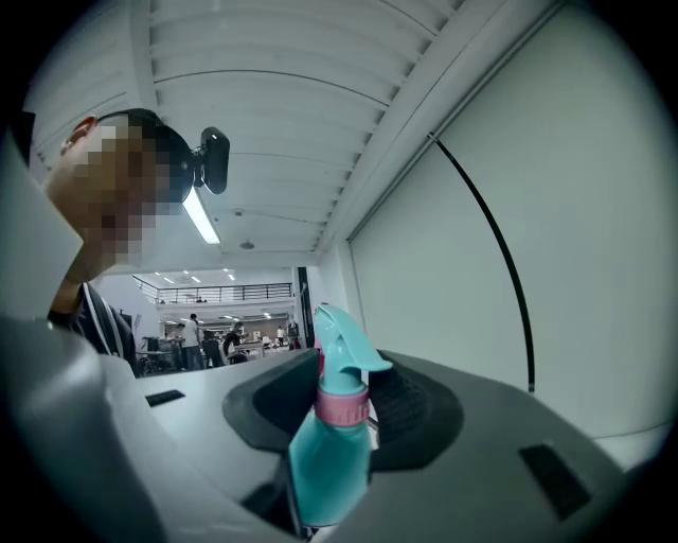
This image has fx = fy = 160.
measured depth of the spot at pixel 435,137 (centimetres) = 95
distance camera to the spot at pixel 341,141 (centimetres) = 129
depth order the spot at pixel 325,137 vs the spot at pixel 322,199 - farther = spot at pixel 322,199
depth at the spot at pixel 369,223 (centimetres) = 198
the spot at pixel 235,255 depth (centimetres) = 285
